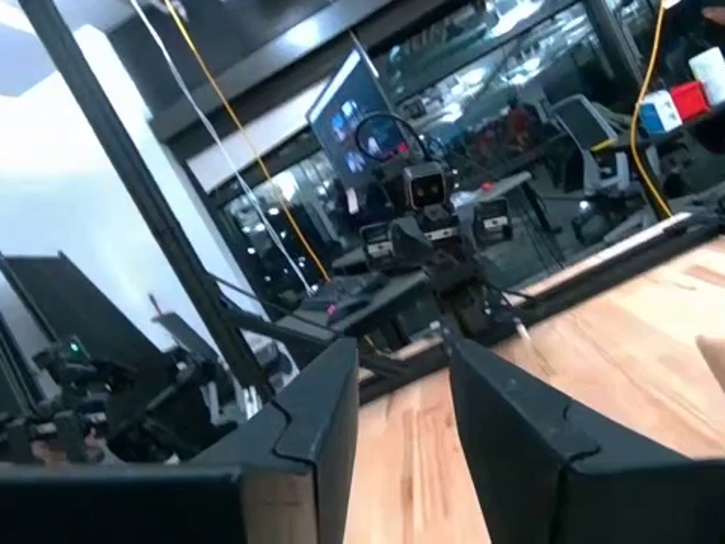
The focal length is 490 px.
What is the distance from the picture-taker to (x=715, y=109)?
2.462 m

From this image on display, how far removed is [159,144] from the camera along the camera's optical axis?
3492 mm

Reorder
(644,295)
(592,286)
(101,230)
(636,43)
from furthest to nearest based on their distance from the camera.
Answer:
(636,43)
(101,230)
(592,286)
(644,295)

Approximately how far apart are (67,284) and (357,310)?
121.6cm

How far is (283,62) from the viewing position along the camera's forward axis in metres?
3.438

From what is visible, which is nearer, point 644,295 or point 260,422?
point 260,422

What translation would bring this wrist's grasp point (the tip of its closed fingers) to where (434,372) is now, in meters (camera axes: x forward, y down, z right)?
(0.642, 0.135, 0.099)

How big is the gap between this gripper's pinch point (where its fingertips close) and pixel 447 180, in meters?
0.520

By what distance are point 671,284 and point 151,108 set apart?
3622 millimetres

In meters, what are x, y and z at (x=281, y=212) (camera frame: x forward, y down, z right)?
(3.577, -0.435, -0.587)

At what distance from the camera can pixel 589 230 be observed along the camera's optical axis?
3.497 metres

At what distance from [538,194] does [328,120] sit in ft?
8.290

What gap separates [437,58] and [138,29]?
213.6 cm

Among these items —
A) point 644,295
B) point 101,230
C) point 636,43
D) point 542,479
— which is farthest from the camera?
point 636,43

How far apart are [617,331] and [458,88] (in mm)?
3385

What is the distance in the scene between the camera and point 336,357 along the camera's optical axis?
0.308 feet

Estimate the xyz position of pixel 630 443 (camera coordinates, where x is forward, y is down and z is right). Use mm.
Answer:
(61, 22, 34)

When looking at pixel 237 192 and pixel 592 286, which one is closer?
pixel 592 286

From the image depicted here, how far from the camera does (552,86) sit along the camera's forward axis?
11.791ft

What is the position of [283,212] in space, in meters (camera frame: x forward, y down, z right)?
(3.577, -0.435, -0.576)

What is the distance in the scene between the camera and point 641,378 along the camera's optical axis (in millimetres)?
473

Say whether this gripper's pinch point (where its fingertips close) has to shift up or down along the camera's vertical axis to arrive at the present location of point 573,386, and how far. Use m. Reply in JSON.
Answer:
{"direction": "down", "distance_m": 0.104}

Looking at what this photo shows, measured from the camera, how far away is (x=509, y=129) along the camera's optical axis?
11.948ft

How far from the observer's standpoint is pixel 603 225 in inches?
134.76

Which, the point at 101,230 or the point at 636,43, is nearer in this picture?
the point at 101,230

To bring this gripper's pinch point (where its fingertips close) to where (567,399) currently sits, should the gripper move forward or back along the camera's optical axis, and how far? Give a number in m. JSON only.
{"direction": "back", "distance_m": 0.035}

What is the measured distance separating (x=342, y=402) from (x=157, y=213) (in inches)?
27.20
